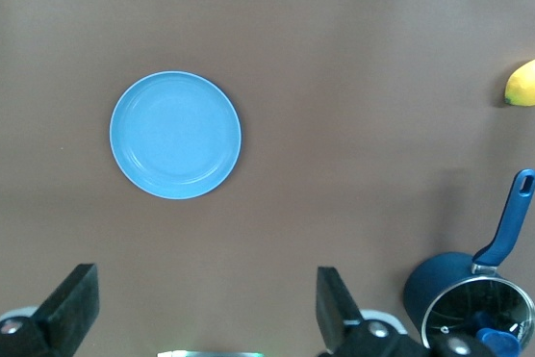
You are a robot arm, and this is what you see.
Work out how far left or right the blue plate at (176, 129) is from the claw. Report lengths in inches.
left: 3.0
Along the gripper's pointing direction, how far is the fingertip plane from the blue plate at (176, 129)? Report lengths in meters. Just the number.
0.428
